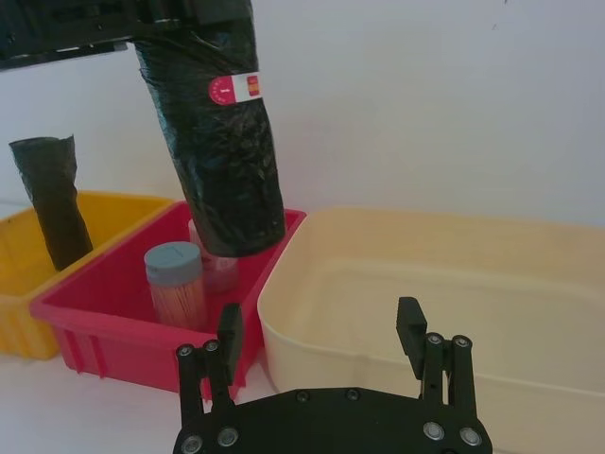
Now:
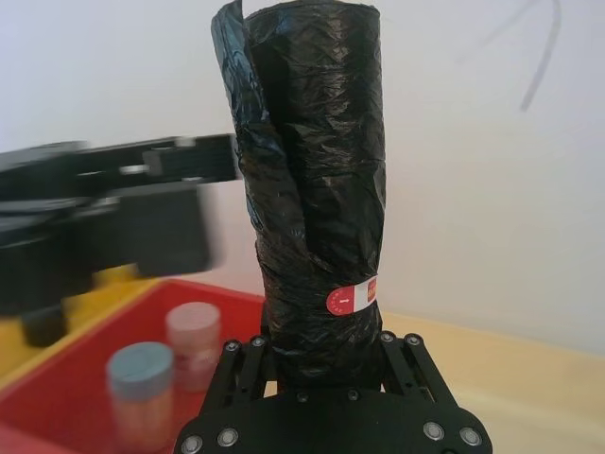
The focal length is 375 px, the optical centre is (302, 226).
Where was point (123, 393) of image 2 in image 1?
[161, 280]
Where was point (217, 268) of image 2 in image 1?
hidden
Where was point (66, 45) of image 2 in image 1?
out of view
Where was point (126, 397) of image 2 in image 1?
[164, 283]
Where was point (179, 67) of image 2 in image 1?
out of view
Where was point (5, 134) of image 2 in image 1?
out of view
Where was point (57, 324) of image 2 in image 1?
[83, 248]
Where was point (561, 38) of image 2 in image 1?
out of view
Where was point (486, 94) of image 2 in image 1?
out of view
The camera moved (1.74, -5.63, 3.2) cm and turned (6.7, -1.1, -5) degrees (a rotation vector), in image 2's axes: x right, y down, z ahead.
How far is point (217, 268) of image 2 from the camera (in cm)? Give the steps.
Same point in image 1: hidden, so can't triangulate
Depth ≈ 53.5 cm
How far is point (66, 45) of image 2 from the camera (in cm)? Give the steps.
Same point in image 1: out of view, so can't triangulate
Depth ≈ 49.7 cm
